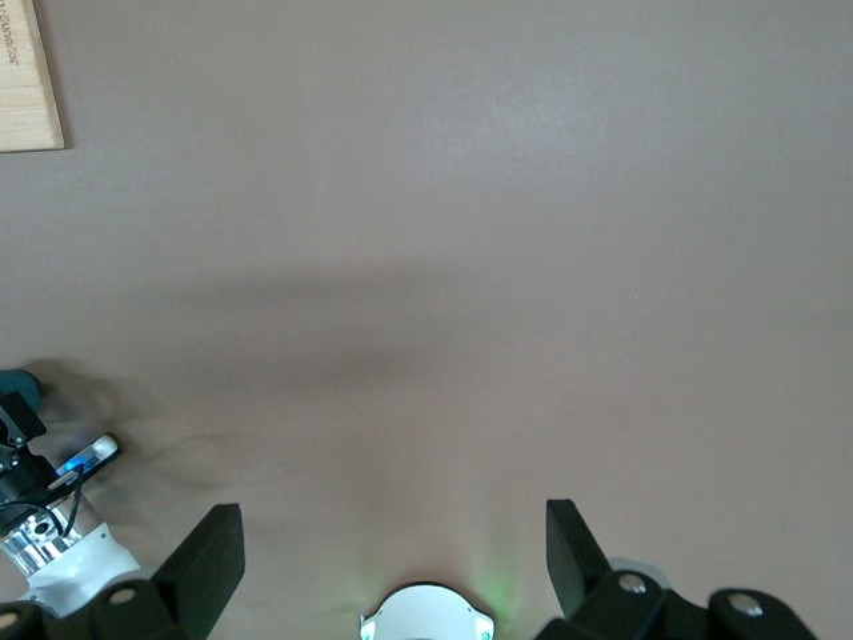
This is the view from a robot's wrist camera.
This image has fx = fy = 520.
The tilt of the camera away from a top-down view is 15°.
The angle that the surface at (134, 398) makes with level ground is 0°.
